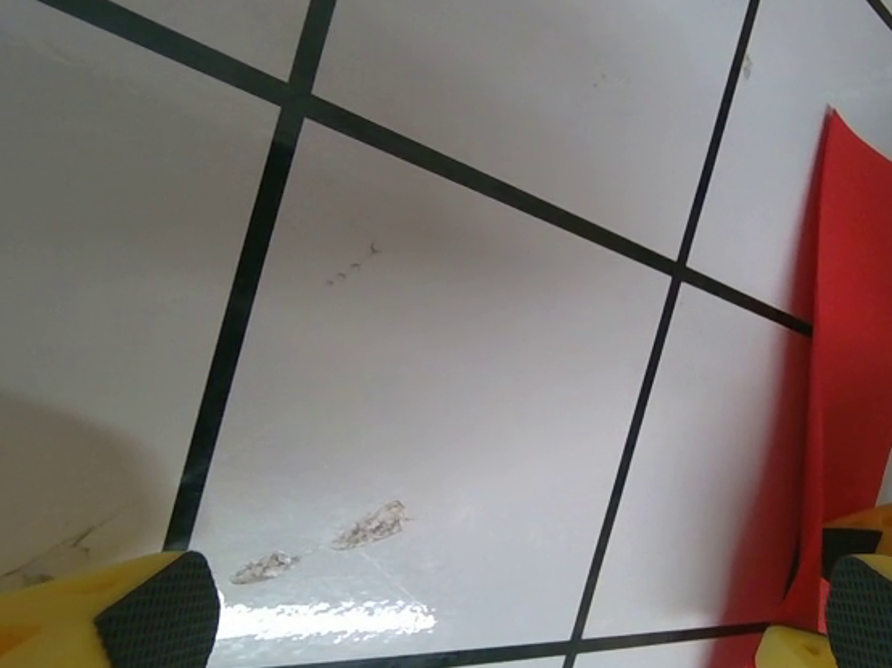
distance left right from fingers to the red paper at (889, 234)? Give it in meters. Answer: right: 0.129 meters
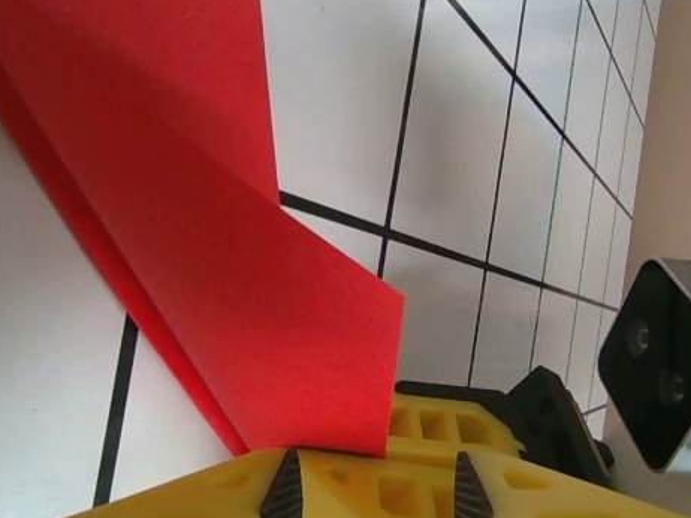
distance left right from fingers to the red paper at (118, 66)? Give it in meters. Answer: left: 0.053 meters
